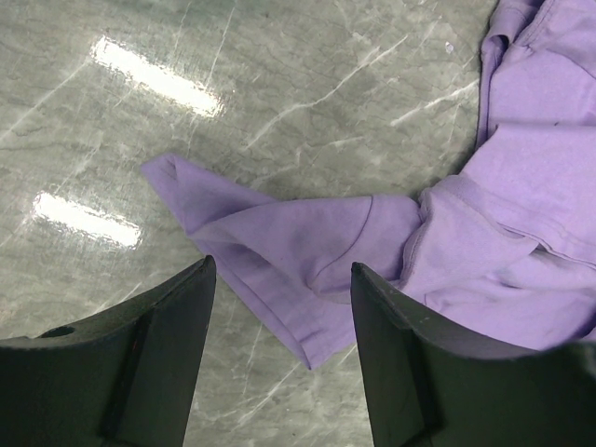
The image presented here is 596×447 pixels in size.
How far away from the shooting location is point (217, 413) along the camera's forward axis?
0.266 m

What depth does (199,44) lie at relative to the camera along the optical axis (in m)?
0.205

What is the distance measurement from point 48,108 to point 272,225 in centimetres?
13.5

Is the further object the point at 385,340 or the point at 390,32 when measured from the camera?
the point at 390,32

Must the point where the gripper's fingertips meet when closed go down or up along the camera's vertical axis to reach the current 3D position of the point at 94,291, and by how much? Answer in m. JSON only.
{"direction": "down", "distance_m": 0.022}

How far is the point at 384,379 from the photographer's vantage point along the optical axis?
94 mm

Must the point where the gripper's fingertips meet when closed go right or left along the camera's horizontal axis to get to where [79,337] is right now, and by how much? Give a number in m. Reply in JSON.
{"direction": "left", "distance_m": 0.036}

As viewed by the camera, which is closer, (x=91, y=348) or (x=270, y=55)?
(x=91, y=348)

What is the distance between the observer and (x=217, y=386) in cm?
26.0

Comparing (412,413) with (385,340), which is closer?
(412,413)

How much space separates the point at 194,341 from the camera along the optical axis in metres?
0.121

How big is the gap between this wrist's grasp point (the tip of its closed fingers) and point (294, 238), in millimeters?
66

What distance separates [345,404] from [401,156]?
203mm

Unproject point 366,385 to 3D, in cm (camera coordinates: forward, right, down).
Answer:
(11.9, 2.3, 5.2)

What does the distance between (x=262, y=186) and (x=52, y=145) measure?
4.67 inches

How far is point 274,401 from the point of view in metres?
0.278

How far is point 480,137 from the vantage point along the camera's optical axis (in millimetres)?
272

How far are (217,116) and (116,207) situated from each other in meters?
0.080

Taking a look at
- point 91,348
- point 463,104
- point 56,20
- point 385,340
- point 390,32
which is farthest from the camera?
point 463,104

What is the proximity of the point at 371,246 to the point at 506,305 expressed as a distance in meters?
0.182

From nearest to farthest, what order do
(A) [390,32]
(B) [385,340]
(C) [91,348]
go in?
1. (C) [91,348]
2. (B) [385,340]
3. (A) [390,32]

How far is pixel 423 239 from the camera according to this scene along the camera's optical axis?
21.7 centimetres

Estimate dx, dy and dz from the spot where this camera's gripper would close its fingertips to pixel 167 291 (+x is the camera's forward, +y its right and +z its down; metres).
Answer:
(-0.044, -0.032, 0.001)

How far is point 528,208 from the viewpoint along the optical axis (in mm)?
275

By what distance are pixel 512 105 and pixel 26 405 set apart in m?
0.324

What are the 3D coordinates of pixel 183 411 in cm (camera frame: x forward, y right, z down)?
(11.2, -3.5, 5.8)

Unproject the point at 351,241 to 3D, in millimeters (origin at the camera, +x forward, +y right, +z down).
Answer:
(221, 33, 9)
